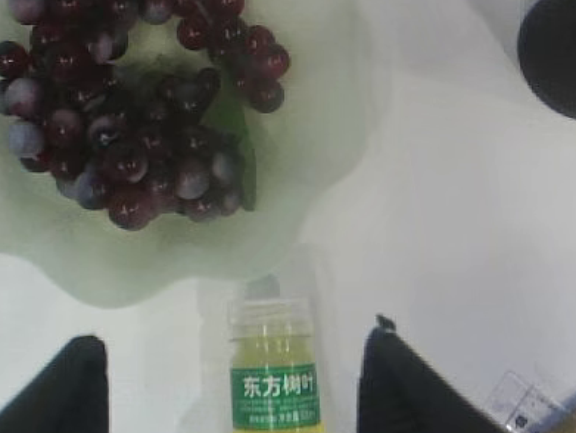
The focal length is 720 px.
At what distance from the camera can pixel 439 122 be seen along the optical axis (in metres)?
0.41

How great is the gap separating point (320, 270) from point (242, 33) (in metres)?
0.13

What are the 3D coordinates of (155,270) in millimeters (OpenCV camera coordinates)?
(-60, 24, 325)

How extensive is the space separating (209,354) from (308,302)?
0.06 metres

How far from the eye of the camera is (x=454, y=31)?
414 mm

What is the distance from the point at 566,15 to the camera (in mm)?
367

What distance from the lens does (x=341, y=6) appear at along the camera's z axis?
355 mm

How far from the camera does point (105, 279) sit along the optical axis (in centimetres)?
32.1

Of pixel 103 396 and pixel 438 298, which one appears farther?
pixel 438 298

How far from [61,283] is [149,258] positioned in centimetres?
4.2

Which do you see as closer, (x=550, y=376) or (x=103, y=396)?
(x=103, y=396)

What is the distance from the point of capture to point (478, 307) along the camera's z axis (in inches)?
15.50

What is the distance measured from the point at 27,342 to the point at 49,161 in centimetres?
9.7

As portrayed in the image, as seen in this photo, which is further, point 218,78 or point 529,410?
point 529,410

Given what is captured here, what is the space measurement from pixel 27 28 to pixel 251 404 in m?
0.21

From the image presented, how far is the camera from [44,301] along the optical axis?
0.36m

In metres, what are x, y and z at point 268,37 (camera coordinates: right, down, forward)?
(-0.010, -0.089, 0.358)

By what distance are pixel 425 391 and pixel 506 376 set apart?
1.022 ft

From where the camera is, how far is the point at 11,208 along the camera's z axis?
0.33 meters

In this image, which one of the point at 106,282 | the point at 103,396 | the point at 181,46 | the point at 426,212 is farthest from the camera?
the point at 426,212

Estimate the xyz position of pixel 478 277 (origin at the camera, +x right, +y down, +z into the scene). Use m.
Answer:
(0.100, 0.032, 0.396)

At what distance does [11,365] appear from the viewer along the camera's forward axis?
354 millimetres

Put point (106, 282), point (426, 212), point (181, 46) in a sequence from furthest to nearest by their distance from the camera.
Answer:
point (426, 212), point (181, 46), point (106, 282)
